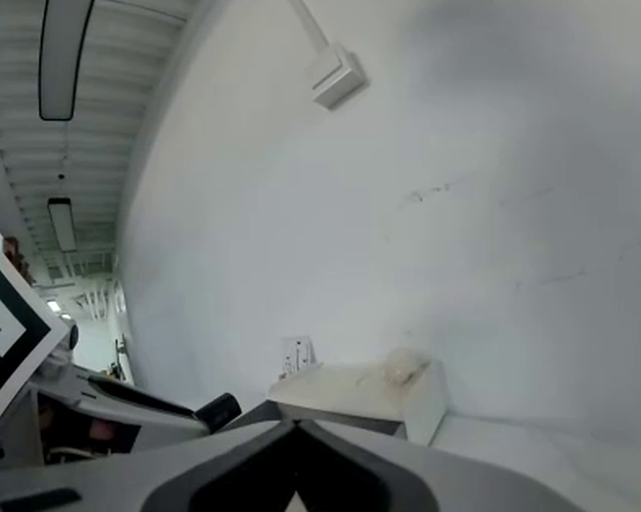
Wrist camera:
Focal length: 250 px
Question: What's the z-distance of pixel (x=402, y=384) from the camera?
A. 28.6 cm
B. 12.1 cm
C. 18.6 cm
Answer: A

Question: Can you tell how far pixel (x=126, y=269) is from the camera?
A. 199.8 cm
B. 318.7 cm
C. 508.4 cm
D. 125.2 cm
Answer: A

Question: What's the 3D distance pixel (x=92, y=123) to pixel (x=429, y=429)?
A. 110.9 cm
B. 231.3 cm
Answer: B

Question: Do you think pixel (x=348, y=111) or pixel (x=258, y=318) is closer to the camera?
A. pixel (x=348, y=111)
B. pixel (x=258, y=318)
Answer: A

